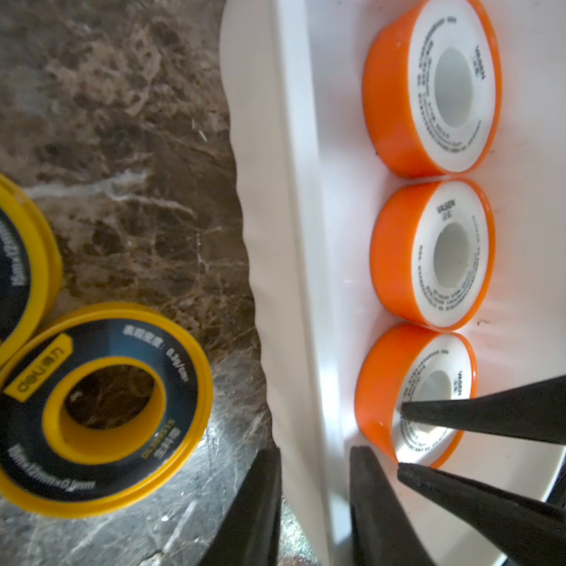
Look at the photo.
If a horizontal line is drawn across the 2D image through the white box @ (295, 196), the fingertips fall below it.
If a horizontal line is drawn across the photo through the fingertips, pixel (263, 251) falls above it.
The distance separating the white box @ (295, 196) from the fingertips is 74 mm.
